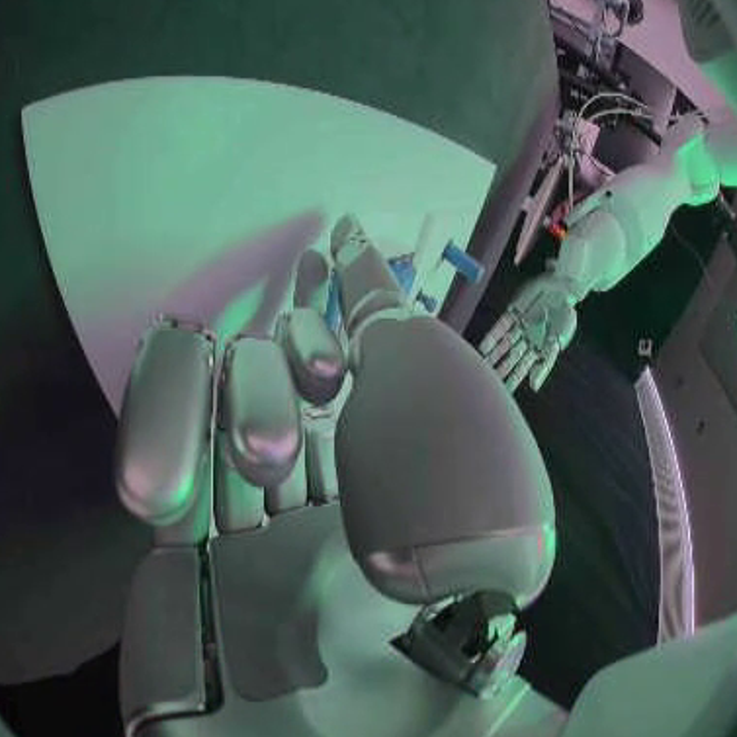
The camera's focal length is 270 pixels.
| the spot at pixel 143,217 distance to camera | 6 cm |
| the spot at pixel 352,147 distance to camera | 12 cm |
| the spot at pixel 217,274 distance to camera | 10 cm |
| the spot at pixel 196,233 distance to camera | 8 cm |
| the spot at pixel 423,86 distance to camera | 13 cm |
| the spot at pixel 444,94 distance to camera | 15 cm |
